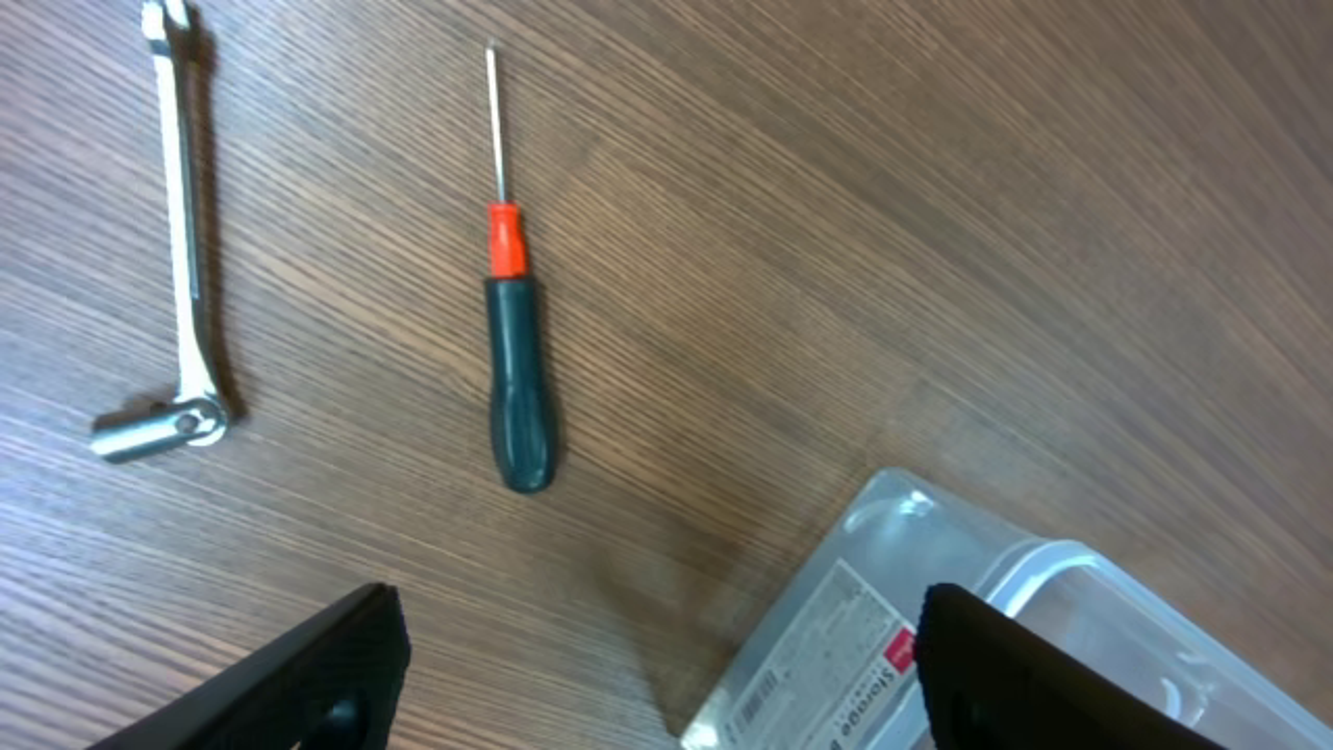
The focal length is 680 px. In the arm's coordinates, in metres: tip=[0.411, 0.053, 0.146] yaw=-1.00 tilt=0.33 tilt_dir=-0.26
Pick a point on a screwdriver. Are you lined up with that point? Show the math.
Screwdriver: pixel (521, 396)
Where the gripper would land: (555, 369)
Gap right in the image ≈ -0.013 m
Gap up in the image ≈ -0.005 m
Image right, in the arm's axes = (cos(yaw), sin(yaw)) = (cos(-1.00), sin(-1.00)) = (0.540, -0.841)
Image up, in the arm's axes = (-sin(yaw), cos(yaw)) = (0.841, 0.540)
Move = gap right × image right + gap up × image up = -0.013 × (0.540, -0.841) + (-0.005) × (0.841, 0.540) = (-0.011, 0.008) m
Goal = tip + move = (0.411, 0.053) + (-0.011, 0.008) = (0.400, 0.061) m
Length of the move = √((-0.011)² + 0.008²) = 0.014 m
Lined up (within 0.02 m)? 0.014 < 0.02, so yes
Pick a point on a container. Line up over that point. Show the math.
Container: pixel (817, 688)
Where the gripper would land: (555, 369)
Gap right in the image ≈ 0.082 m
Gap up in the image ≈ -0.105 m
Image right, in the arm's axes = (cos(yaw), sin(yaw)) = (cos(-1.00), sin(-1.00)) = (0.540, -0.841)
Image up, in the arm's axes = (-sin(yaw), cos(yaw)) = (0.841, 0.540)
Move = gap right × image right + gap up × image up = 0.082 × (0.540, -0.841) + (-0.105) × (0.841, 0.540) = (-0.044, -0.126) m
Goal = tip + move = (0.411, 0.053) + (-0.044, -0.126) = (0.367, -0.073) m
Length of the move = √((-0.044)² + (-0.126)²) = 0.133 m
Lined up before the move (within 0.02 m)? 0.133 ≥ 0.02, so no
